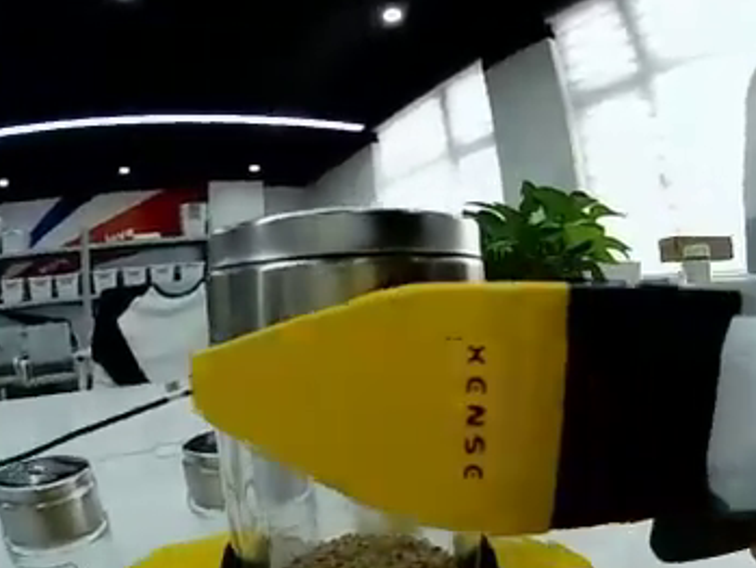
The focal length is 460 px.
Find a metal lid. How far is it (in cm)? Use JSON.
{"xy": [308, 233], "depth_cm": 7.2}
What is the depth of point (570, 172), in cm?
235.6
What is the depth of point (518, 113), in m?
2.62
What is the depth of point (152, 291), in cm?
115.7
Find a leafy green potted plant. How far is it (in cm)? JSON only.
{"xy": [553, 237], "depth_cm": 78.2}
